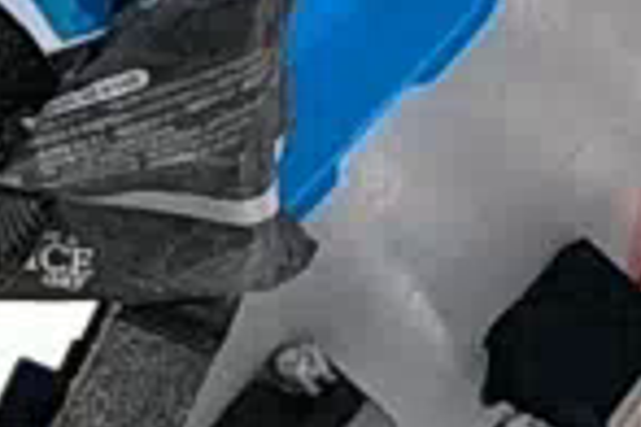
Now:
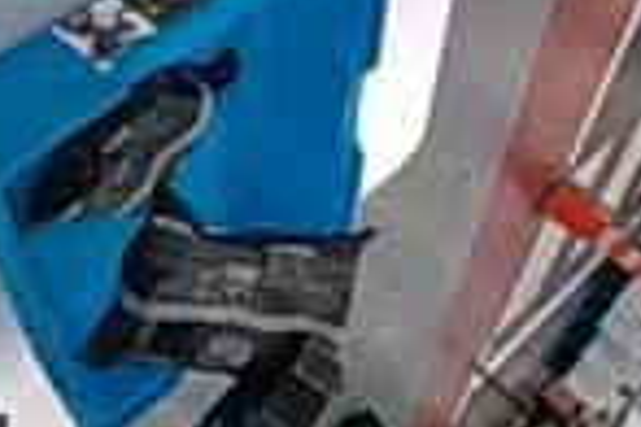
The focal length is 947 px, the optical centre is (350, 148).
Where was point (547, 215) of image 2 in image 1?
out of view
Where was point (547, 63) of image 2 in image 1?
out of view
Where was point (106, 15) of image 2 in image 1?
out of view
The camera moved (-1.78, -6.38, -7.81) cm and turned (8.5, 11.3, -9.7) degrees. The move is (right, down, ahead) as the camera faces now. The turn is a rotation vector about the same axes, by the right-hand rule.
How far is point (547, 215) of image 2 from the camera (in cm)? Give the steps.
Match in image 1: out of view, so can't triangulate
Depth ≈ 524.7 cm
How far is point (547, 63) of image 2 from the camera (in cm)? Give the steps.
Match in image 1: out of view, so can't triangulate
Depth ≈ 375.0 cm
